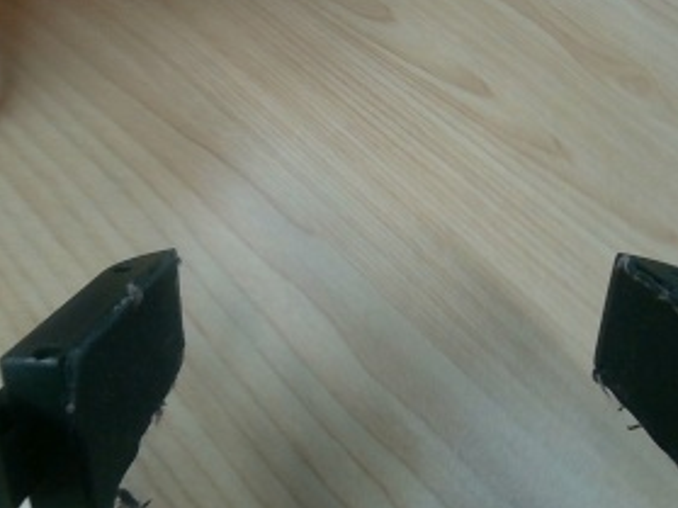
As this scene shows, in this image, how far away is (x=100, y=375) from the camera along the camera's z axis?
68mm

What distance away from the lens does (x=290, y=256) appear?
0.511 ft

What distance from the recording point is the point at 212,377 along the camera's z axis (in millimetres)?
136

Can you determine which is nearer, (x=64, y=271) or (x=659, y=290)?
(x=659, y=290)

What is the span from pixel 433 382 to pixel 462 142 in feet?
0.290

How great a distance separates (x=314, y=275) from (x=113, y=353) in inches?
3.42

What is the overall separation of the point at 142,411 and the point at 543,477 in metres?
0.110

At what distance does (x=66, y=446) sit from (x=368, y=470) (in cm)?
8.6

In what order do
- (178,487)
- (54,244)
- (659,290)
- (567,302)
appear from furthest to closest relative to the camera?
1. (567,302)
2. (54,244)
3. (178,487)
4. (659,290)

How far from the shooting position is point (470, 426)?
14.3 centimetres

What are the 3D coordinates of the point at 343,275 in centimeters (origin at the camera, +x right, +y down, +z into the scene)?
(0.1, 0.6, 15.6)

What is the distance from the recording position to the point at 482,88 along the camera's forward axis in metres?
0.203

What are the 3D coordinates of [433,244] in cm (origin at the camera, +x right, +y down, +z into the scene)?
(3.0, -0.3, 16.7)

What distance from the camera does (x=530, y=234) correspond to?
0.577 ft

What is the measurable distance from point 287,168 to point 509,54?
0.111m

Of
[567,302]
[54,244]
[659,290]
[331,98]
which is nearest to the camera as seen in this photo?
[659,290]

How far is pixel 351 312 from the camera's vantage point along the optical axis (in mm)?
152

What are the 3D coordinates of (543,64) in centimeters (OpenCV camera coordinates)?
(8.3, -7.8, 21.6)

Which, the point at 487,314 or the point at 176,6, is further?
the point at 176,6

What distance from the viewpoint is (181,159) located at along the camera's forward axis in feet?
0.538

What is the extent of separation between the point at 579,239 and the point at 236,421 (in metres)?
0.126

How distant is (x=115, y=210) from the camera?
0.500 ft

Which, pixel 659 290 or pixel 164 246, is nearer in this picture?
pixel 659 290
